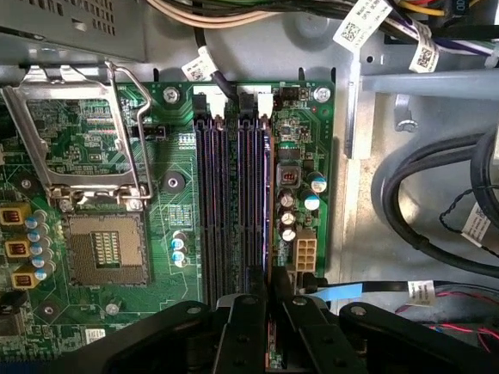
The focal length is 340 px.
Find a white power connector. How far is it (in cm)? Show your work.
Pixel: (304, 249)
Edge pixels: (305, 229), (305, 272)
Size in the image = 272 − 229 = 43 px
Actual size ≈ 2.2 cm
Depth = focal length × actual size ÷ size in the image = 340 × 2.2 ÷ 43 = 17.4 cm
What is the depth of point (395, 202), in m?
0.188
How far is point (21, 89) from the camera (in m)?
0.138
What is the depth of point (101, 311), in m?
0.193
